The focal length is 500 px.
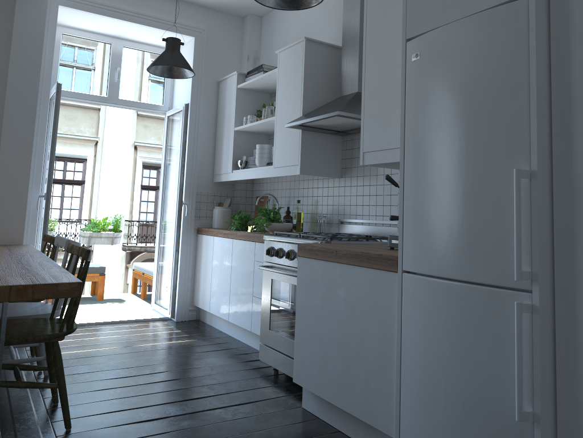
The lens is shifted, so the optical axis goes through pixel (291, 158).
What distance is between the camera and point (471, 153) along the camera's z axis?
71.8 inches

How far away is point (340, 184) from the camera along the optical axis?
3877 millimetres

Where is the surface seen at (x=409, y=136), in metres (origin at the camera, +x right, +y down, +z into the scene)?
(0.50, -0.10, 2.12)

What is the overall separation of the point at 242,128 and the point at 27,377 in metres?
2.51

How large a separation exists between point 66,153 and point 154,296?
8.16 m

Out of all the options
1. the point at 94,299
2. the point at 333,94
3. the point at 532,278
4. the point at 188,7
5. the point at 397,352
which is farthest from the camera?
the point at 94,299

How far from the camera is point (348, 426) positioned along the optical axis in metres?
2.38

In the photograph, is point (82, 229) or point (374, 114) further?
point (82, 229)

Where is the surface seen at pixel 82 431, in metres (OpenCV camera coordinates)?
(-0.96, 1.25, 2.31)

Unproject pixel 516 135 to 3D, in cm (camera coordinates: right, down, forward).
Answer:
(76, -8, 170)

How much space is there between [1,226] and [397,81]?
3.17 m

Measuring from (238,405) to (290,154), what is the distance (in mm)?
1783

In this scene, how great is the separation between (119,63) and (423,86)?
3.85 m

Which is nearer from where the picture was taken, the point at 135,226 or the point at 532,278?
the point at 532,278

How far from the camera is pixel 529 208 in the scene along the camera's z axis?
64.5 inches

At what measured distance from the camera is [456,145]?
1.88 meters

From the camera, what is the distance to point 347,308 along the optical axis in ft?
7.77

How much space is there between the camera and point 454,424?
1.77 meters

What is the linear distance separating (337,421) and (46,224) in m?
2.88

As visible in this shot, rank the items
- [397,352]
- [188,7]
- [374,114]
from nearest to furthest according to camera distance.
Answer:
[397,352]
[374,114]
[188,7]

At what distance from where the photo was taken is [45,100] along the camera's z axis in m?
4.24

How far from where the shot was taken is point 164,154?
5.20 m

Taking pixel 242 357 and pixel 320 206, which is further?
pixel 320 206
